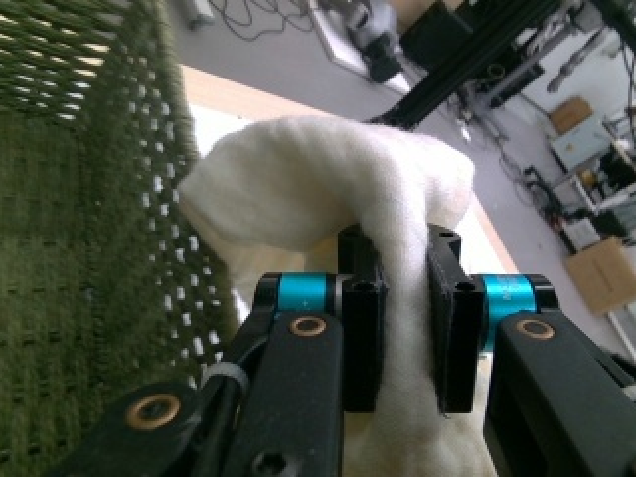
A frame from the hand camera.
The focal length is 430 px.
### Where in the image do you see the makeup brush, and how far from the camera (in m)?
I can't spot any makeup brush.

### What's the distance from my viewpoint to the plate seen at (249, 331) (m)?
I don't see any plate in this image.

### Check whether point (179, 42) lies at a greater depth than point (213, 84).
Yes

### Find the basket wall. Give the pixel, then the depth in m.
(42, 277), 0.23 m

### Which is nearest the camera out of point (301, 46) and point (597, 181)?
Point (301, 46), I think.

